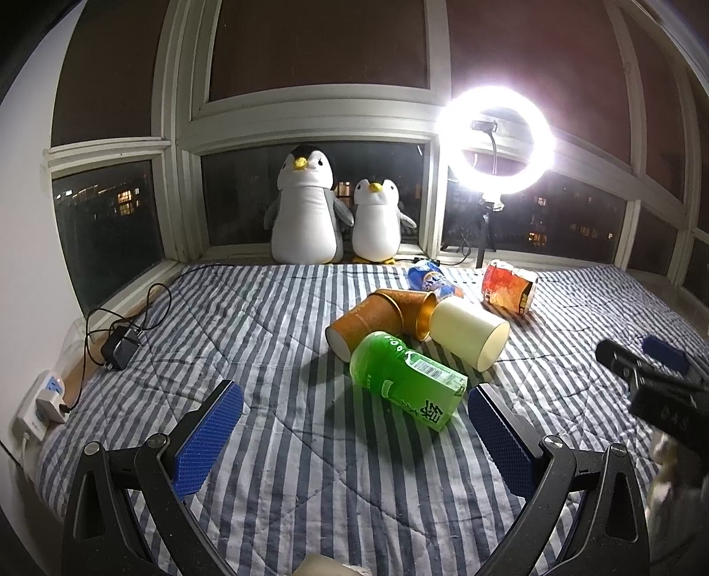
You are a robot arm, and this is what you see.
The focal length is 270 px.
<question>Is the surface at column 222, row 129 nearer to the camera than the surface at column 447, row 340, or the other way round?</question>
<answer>the surface at column 447, row 340</answer>
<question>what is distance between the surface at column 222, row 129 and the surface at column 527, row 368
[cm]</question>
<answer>82.9 cm</answer>
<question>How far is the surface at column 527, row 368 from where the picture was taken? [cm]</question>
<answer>32.4 cm</answer>
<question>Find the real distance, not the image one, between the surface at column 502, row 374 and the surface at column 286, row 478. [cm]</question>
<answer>29.1 cm</answer>
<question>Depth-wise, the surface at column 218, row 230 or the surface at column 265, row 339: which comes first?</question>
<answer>the surface at column 265, row 339</answer>
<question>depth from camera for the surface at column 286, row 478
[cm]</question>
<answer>20.2 cm</answer>
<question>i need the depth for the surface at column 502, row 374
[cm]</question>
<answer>31.9 cm</answer>
